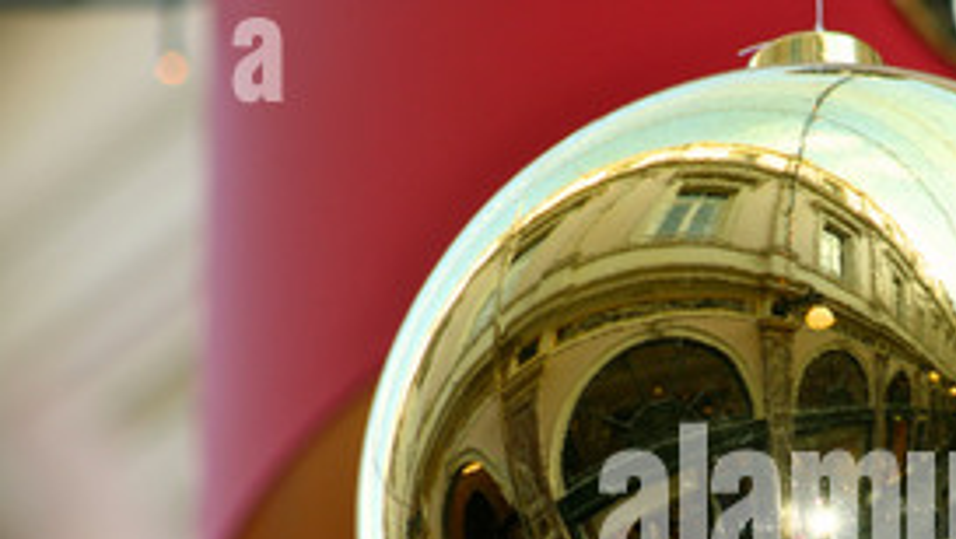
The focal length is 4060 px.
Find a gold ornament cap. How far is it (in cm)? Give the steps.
Location: (817, 50)
Edges: (754, 54), (873, 50)
Apparent span = √((873 - 754)² + (54 - 50)²) = 119 px
Real span ≈ 2.1 cm
Distance = focal length × real span / apparent span = 4060 × 2.1 / 119 = 71.6 cm
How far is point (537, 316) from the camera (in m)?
0.633
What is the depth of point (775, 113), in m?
0.651
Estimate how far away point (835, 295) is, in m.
0.618
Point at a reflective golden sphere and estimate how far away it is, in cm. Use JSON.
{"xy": [821, 526], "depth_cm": 61.3}
